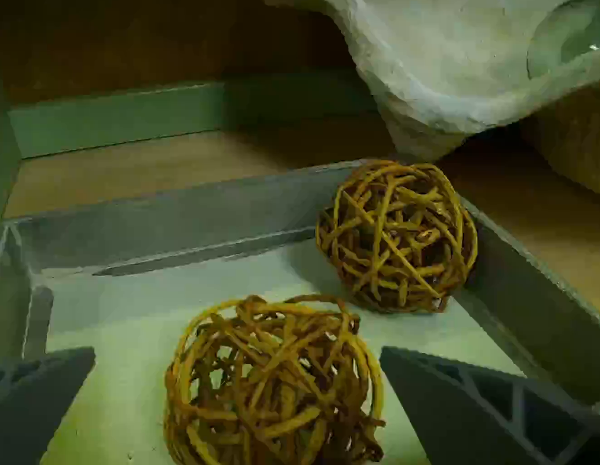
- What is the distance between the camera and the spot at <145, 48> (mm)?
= 415
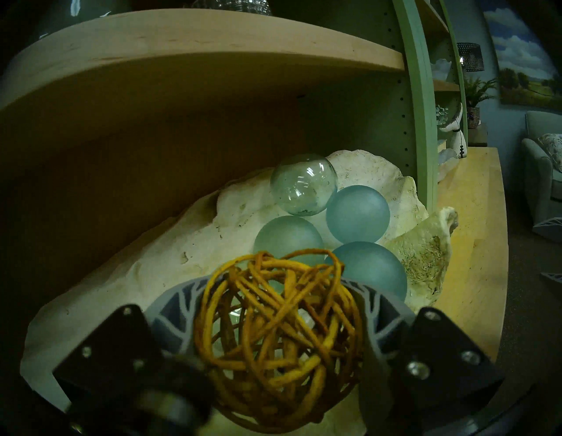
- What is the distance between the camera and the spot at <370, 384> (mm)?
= 62
